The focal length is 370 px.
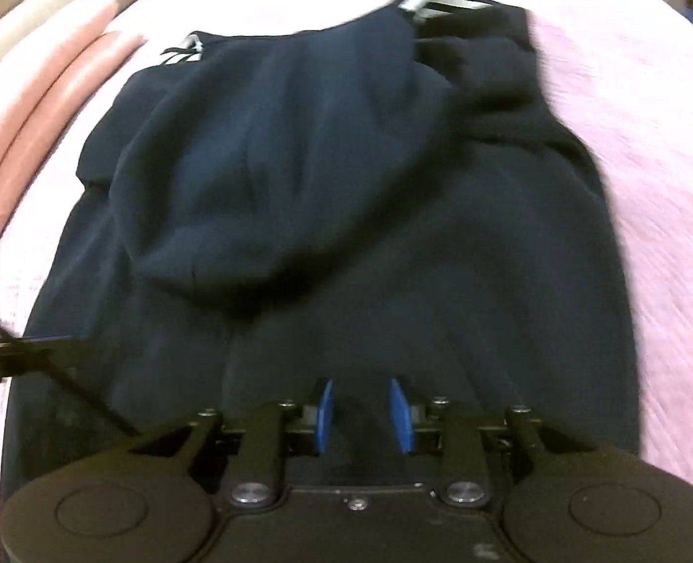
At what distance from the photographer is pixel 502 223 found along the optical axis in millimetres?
200

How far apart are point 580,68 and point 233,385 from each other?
1.464ft

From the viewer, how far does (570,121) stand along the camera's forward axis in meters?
0.253

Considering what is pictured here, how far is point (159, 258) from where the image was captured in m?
0.208

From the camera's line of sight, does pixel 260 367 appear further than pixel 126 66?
No

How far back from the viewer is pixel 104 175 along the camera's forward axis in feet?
0.956

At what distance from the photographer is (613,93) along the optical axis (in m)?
0.267

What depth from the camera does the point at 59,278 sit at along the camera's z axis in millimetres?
256

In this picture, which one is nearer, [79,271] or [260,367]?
[260,367]

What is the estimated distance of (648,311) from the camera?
170 mm

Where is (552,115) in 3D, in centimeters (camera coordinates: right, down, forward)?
(15.7, -13.0, 22.9)

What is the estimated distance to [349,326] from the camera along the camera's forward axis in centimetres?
18.7

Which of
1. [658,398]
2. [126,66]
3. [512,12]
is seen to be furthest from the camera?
[126,66]

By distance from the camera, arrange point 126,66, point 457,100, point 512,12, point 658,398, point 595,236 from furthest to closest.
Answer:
point 126,66, point 512,12, point 457,100, point 595,236, point 658,398

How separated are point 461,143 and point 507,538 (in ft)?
0.780

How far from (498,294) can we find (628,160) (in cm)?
19.3

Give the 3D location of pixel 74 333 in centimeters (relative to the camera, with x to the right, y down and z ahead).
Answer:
(-20.9, 3.7, 22.2)

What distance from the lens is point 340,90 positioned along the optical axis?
229 millimetres

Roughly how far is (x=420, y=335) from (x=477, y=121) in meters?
0.168

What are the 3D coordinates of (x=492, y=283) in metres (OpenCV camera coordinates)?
(0.078, 0.001, 0.185)

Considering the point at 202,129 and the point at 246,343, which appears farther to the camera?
the point at 202,129

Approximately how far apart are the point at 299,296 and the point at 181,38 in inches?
24.66

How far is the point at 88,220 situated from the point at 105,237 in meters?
0.051
